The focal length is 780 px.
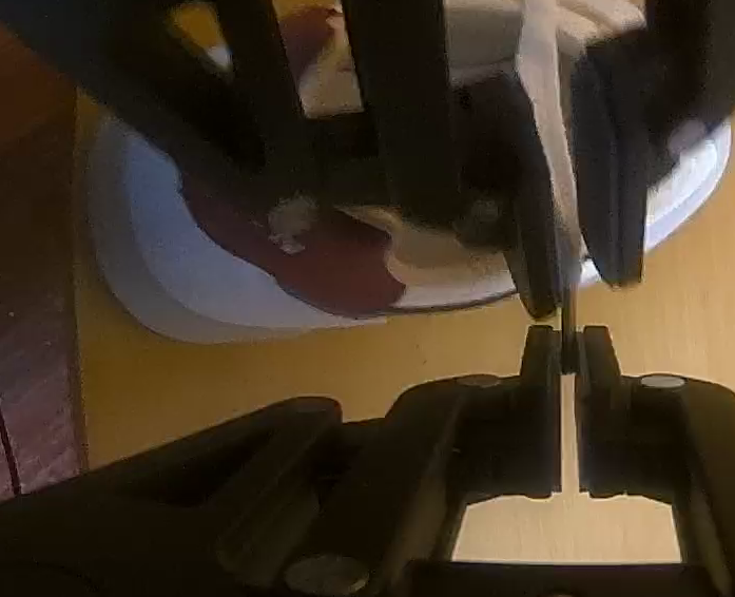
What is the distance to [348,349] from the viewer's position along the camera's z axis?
0.260m

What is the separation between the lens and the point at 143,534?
0.237 ft

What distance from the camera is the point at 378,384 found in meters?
0.265

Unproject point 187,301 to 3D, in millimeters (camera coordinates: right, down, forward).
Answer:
(-53, 2, 227)

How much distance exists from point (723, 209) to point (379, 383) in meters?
0.209

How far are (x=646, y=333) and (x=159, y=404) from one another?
0.687 ft

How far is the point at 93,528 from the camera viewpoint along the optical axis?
0.073 metres

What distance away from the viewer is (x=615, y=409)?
98mm

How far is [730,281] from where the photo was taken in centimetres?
35.8

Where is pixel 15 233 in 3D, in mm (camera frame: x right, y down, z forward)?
(-470, -71, 963)

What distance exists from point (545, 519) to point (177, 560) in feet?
0.820

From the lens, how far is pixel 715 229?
355 mm

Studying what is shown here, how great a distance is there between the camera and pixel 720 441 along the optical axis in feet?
0.260

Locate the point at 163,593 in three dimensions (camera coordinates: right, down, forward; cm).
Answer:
(-1.9, 2.6, 6.5)

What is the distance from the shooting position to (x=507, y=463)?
0.101 meters
